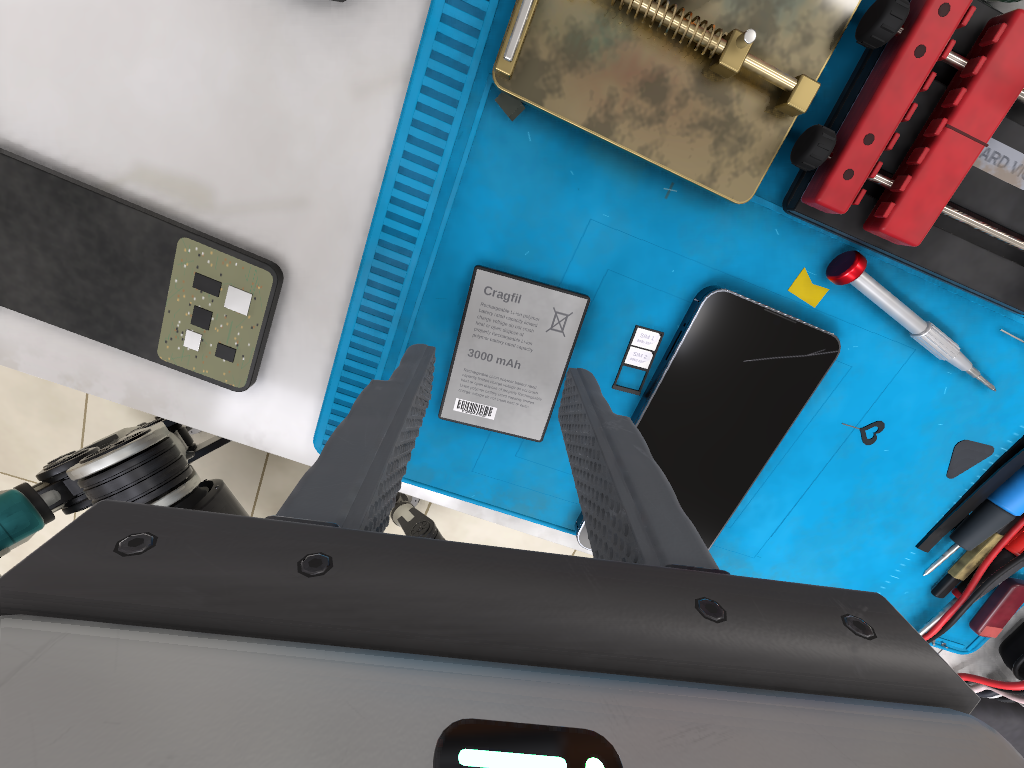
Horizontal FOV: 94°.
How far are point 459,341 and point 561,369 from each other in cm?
5.2

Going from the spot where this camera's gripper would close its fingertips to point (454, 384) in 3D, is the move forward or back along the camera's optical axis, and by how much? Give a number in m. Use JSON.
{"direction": "forward", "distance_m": 0.031}

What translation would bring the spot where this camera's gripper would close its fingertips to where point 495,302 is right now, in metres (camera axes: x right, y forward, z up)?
(-0.002, 0.016, 0.037)

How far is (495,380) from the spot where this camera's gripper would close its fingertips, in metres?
0.03

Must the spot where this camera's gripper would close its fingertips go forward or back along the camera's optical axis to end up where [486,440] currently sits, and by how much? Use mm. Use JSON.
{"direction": "forward", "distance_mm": 48}

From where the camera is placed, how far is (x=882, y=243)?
0.21 metres

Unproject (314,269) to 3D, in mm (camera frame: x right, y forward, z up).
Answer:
(-92, 224, 53)

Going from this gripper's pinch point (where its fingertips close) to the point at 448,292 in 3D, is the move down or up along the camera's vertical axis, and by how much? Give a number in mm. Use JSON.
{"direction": "up", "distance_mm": 42}

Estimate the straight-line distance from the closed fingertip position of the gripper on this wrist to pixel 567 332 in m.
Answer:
0.05

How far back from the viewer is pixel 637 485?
0.12 m

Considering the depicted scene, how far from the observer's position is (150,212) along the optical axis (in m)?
0.21

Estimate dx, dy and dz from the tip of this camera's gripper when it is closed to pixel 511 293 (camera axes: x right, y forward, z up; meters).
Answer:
(0.006, 0.015, 0.041)

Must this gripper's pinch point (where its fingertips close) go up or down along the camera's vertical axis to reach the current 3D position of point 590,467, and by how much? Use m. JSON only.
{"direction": "down", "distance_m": 0.026}

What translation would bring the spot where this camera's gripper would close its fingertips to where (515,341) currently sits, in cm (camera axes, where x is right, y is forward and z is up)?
(0.7, 2.3, 2.0)

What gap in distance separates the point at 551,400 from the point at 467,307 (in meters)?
0.06

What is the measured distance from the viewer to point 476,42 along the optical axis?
0.620ft

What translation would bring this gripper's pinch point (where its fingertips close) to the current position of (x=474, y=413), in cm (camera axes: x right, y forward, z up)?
(-1.3, 3.7, -1.6)

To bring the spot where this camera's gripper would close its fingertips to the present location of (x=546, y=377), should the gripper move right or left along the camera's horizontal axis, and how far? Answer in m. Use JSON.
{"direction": "right", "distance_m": 0.023}

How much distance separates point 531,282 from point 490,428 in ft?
0.25

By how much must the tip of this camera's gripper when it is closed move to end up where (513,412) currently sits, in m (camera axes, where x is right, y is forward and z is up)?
(0.007, 0.037, -0.015)
